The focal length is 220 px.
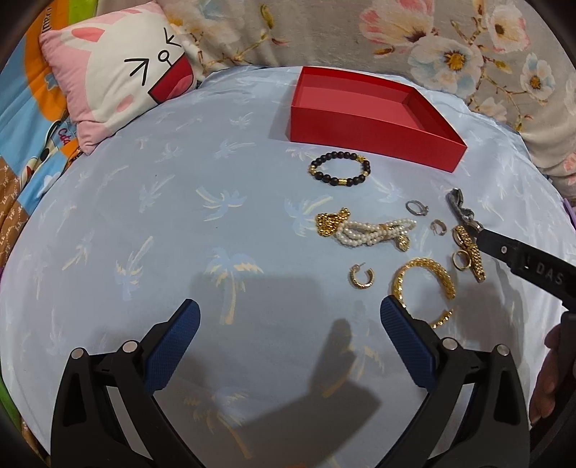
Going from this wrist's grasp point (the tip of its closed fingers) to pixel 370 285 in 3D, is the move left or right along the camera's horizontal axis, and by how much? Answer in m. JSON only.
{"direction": "right", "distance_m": 0.059}

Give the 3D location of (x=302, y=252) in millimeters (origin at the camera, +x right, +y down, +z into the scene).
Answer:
(11, 14, 165)

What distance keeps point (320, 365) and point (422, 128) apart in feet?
1.343

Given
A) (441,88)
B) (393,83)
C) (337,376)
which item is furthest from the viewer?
(441,88)

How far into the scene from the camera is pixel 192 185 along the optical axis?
20.6cm

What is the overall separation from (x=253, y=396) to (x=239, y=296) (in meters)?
0.068

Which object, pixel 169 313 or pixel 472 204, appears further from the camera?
pixel 472 204

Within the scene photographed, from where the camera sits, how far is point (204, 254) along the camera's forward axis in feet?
0.525

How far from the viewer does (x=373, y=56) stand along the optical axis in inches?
15.40

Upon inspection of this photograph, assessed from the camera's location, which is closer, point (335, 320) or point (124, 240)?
point (335, 320)

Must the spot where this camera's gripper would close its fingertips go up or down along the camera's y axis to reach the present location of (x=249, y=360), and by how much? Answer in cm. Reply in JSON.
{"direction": "down", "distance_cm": 4.3}

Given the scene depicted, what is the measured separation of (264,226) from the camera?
0.178 meters

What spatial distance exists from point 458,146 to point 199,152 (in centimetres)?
33.4

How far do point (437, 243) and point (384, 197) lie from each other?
0.070 meters

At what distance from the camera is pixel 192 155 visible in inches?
9.46

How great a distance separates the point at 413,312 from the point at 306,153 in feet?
0.652

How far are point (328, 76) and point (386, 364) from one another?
477mm

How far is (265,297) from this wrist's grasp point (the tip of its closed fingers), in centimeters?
2.1

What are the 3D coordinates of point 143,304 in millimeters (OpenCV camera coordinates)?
(-107, 52, 132)

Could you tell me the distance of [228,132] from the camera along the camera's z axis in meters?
0.273

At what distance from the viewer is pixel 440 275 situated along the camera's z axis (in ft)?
0.493

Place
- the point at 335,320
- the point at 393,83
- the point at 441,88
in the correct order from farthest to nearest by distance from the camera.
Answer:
the point at 441,88
the point at 393,83
the point at 335,320

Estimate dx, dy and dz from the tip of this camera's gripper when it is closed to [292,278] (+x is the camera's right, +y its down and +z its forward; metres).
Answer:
(0.003, -0.003, 0.021)

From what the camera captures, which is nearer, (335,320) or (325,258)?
(335,320)

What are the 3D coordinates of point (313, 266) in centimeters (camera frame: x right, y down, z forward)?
(1.8, 2.4, 15.8)

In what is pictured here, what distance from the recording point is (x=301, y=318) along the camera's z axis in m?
0.135

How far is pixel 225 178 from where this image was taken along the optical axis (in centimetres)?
21.3
